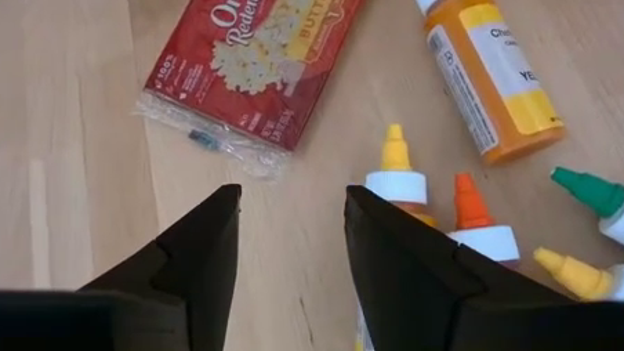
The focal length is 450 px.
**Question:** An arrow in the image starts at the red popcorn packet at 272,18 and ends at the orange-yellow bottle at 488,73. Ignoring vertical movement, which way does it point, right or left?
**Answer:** right

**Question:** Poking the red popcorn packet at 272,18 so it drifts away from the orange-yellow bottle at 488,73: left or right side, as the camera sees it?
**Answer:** right

